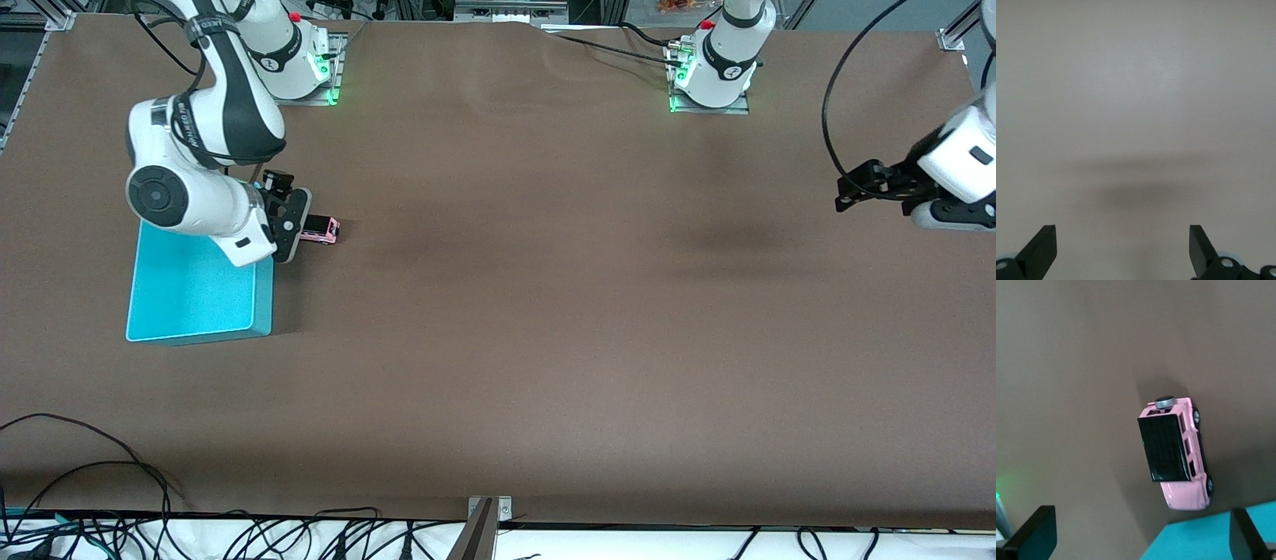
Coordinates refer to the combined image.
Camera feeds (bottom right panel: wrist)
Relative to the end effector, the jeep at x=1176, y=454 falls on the right.
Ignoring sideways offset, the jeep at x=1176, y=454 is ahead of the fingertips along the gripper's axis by 0.126 m.
